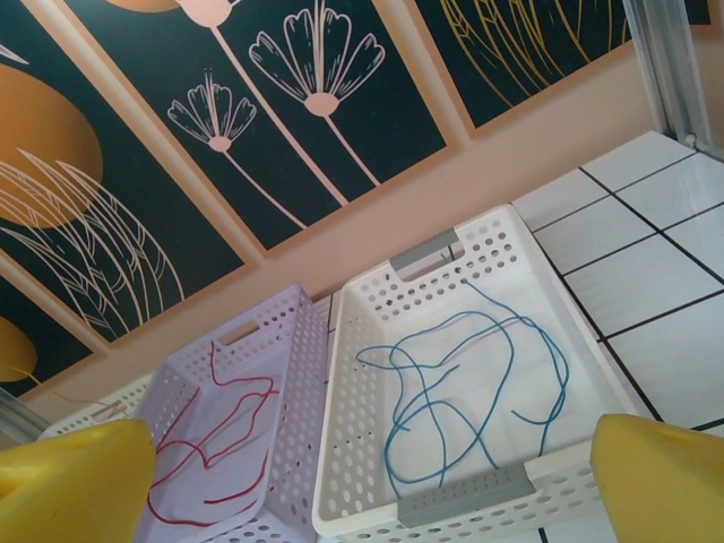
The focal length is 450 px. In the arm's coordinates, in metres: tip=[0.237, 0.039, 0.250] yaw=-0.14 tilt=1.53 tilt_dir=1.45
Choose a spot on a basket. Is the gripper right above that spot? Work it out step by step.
Basket: pixel (481, 503)
Spot straight below the gripper: below the picture
Error right in the picture: about -0.029 m
Error up in the picture: about 0.091 m
Picture right, in the arm's axes = (cos(yaw), sin(yaw)) = (cos(-0.14), sin(-0.14)) = (0.990, -0.140)
Picture up, in the arm's axes = (-sin(yaw), cos(yaw)) = (0.140, 0.990)
Move = error right * picture right + error up * picture up = -0.029 * (0.990, -0.140) + 0.091 * (0.140, 0.990) = (-0.016, 0.094) m
Target = tip + move = (0.237, 0.039) + (-0.016, 0.094) = (0.221, 0.133) m
Length of the move = sqrt((-0.016)^2 + 0.094^2) = 0.095 m
Lined up (within 0.02 m)? 0.095 >= 0.02, so no
